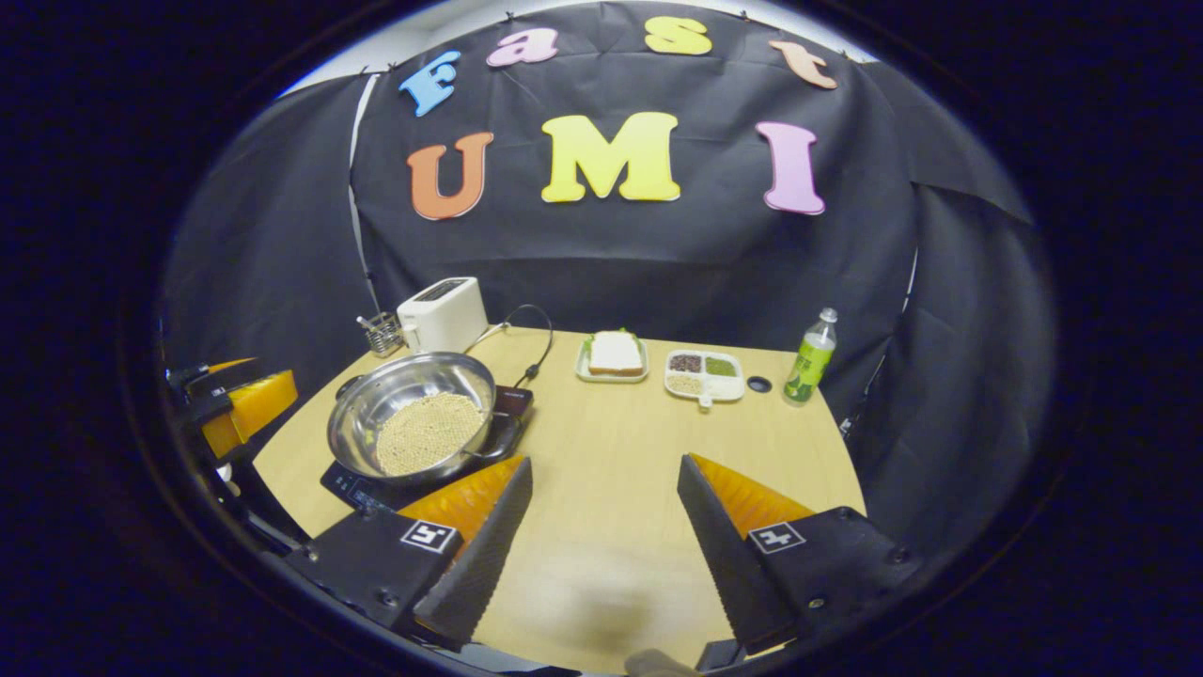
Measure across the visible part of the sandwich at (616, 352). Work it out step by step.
Real span: about 10.3 cm
Opposite edges: (590, 352), (639, 352)
Span in pixels = 639 - 590 = 49 px
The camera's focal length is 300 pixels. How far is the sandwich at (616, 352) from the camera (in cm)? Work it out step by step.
Depth = focal length * real span / span in pixels = 300 * 10.3 / 49 = 63.1 cm
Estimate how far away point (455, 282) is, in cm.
74.4
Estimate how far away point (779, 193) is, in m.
0.587
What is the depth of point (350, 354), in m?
0.722
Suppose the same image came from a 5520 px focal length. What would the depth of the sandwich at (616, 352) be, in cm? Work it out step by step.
Depth = focal length * real span / span in pixels = 5520 * 10.3 / 49 = 1160.3 cm
